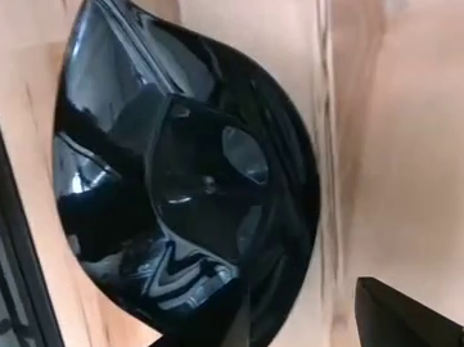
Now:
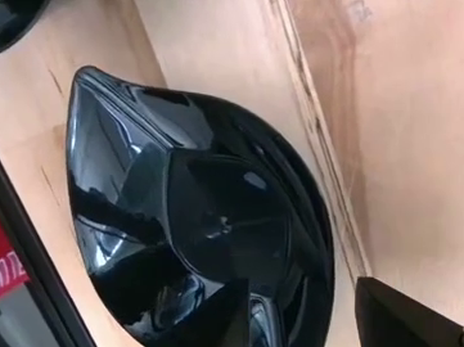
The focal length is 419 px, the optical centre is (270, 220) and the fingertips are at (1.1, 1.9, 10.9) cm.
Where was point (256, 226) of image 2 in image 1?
[241, 193]
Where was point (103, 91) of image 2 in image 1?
[114, 13]
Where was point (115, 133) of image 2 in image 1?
[121, 58]
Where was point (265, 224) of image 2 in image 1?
[251, 193]
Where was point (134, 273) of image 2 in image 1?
[107, 210]
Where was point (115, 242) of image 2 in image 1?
[96, 172]
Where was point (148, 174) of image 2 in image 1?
[144, 112]
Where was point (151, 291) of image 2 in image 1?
[121, 233]
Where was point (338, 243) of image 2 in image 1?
[320, 227]
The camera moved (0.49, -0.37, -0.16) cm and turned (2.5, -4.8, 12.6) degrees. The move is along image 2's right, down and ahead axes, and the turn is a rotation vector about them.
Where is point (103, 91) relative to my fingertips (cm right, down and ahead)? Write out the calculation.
Same point in image 1: (114, 13)
Lens distortion: small
Corrected for the turn = (114, 13) rotated by (-2.5, 4.8, -12.6) degrees = (118, 74)
Disparity in y = 74 - 91 = -17 px
Pixels from centre = 74 - 220 = -146 px
Depth = (focal length × move down - pixels from centre × move ahead) / disparity = (419 × (-0.37) - (-146) × (-0.16)) / (-17) = (-155.03 - 23.36) / (-17) = -178.39 / (-17) = 10.5 cm
Right of the camera = (x - centre x) × depth / focal length = (103 - 270) × 10.5 / 419 = -4.2 cm
Down from the camera = (y - centre y) × depth / focal length = (91 - 220) × 10.5 / 419 = -3.2 cm
Offset = (right, down, depth) - fingertips = (-4.2, -3.2, 10.5) - (1.1, 1.9, 10.9) = (-5.3, -5.1, -0.4) cm
Would closing now pinch that exact spot? no
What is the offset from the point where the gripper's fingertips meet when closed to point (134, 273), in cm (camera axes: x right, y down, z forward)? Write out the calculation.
Same point in image 1: (107, 210)
Lens distortion: small
Corrected for the turn = (107, 210) rotated by (-2.5, 4.8, -12.6) degrees = (149, 259)
Disparity in x = 149 - 134 = 15 px
Pixels from centre = 149 - 270 = -121 px
Depth = (focal length × move right - pixels from centre × move ahead) / disparity = (419 × 0.49 - (-121) × (-0.16)) / 15 = (205.31 - 19.36) / 15 = 185.95 / 15 = 12.4 cm
Right of the camera = (x - centre x) × depth / focal length = (134 - 270) × 12.4 / 419 = -4.0 cm
Down from the camera = (y - centre y) × depth / focal length = (273 - 220) × 12.4 / 419 = 1.6 cm
Offset = (right, down, depth) - fingertips = (-4.0, 1.6, 12.4) - (1.1, 1.9, 10.9) = (-5.1, -0.3, 1.5) cm
Would closing now pinch that exact spot? no
